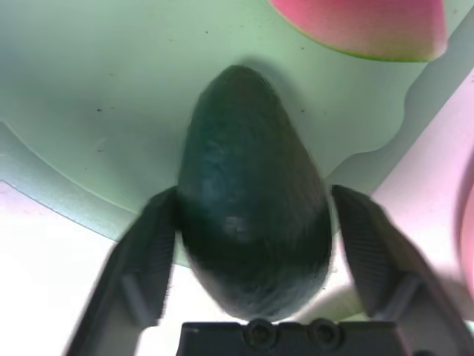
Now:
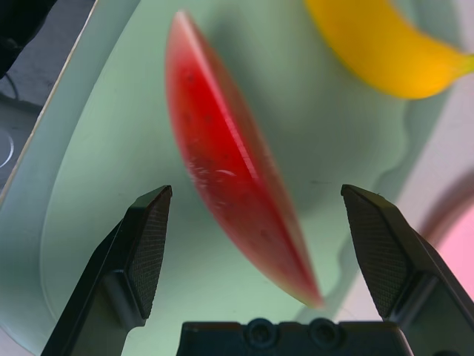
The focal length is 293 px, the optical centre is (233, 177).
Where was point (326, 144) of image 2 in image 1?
out of view
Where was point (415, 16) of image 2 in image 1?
out of view
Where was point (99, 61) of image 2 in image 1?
out of view
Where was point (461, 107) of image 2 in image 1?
out of view
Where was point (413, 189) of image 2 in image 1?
out of view
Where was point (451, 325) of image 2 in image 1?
on the gripper
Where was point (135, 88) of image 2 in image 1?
out of view
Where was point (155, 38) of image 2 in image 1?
out of view
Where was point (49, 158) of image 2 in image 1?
out of view
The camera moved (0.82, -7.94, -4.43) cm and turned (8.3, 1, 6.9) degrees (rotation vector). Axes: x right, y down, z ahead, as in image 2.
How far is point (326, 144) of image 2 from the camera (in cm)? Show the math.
Match in image 1: out of view, so can't triangulate
Depth ≈ 18.3 cm
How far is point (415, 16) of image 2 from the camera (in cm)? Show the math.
Match in image 1: out of view, so can't triangulate
Depth ≈ 17.7 cm
